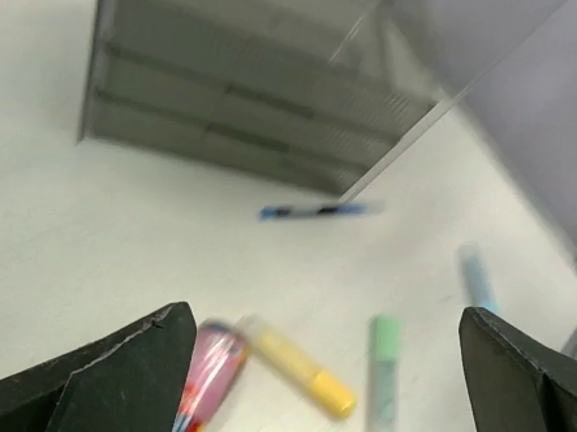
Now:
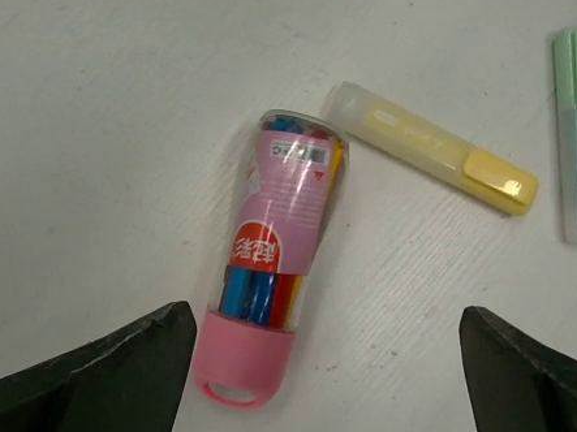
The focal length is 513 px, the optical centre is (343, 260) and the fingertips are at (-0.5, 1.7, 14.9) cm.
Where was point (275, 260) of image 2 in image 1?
[194, 408]
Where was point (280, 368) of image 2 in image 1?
out of view
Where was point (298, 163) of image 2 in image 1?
[222, 351]
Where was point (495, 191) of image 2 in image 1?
[331, 398]
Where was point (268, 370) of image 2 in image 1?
out of view
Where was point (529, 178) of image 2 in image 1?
[351, 395]
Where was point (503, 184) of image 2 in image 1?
[336, 394]
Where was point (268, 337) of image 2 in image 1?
out of view
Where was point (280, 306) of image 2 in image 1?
out of view
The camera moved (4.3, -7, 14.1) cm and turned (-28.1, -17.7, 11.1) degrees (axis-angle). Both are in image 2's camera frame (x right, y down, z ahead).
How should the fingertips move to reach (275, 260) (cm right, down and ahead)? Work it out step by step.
Match in image 1: (194, 408)
Lens distortion: small
With the camera's turn undone = (194, 408) rotated by (28.1, 17.7, -11.1) degrees = (365, 159)
Disparity in y = 159 - 260 = -101 px
Pixels from centre = 159 - 260 = -101 px
Depth = (focal length * move down - pixels from centre * move ahead) / disparity = (513 * (-7) - (-101) * 14.1) / (-101) = (-3591 - (-1424.1)) / (-101) = -2166.9 / (-101) = 21.5 cm
Right of the camera = (x - centre x) * depth / focal length = (275 - 343) * 21.5 / 513 = -2.8 cm
Down from the camera = (y - centre y) * depth / focal length = (260 - 260) * 21.5 / 513 = 0.0 cm
Offset = (right, down, depth) - fingertips = (-2.8, 0.0, 21.5) - (-0.5, 1.7, 14.9) = (-2.3, -1.7, 6.6) cm
Between the fingers? no
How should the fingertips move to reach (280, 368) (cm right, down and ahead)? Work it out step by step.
Match in image 1: out of view, so can't triangulate
Depth: about 23.1 cm
Right of the camera = (x - centre x) * depth / focal length = (280 - 343) * 23.1 / 513 = -2.8 cm
Down from the camera = (y - centre y) * depth / focal length = (368 - 260) * 23.1 / 513 = 4.9 cm
Offset = (right, down, depth) - fingertips = (-2.8, 4.9, 23.1) - (-0.5, 1.7, 14.9) = (-2.3, 3.2, 8.2) cm
Between the fingers? no
